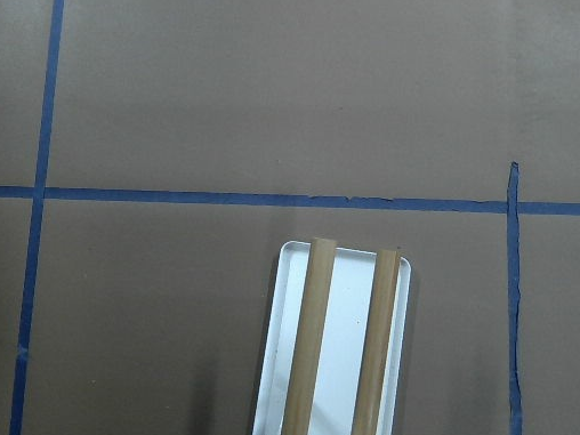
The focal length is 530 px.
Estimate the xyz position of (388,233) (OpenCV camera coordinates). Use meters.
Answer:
(0.082, 0.013, 0.440)

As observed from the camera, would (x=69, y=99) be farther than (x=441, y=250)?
Yes

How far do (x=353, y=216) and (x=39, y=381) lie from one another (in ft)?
0.96

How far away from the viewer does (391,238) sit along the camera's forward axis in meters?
0.44

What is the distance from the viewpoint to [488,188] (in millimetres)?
438

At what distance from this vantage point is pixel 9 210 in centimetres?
46.4

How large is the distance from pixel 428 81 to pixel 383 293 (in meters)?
0.22

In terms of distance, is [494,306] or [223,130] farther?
[223,130]

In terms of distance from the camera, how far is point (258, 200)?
1.480ft

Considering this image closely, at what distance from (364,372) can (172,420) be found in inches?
7.54

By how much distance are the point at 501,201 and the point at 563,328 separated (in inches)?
4.38

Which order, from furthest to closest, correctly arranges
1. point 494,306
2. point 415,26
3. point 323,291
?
point 415,26, point 494,306, point 323,291

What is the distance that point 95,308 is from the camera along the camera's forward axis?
44.9 cm

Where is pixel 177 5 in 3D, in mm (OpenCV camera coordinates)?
(-101, -191, 476)

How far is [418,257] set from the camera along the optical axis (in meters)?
0.44

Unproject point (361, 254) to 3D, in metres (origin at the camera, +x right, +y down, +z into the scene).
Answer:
(0.059, 0.030, 0.439)

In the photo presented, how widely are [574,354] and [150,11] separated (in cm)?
46.2

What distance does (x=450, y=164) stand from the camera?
17.44 inches

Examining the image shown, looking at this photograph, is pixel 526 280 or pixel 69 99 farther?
pixel 69 99

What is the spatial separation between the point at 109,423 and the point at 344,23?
39.1 cm

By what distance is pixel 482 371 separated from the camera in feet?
1.38

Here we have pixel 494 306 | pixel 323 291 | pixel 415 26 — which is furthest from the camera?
pixel 415 26

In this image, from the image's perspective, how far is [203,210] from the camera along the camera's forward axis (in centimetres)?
45.3
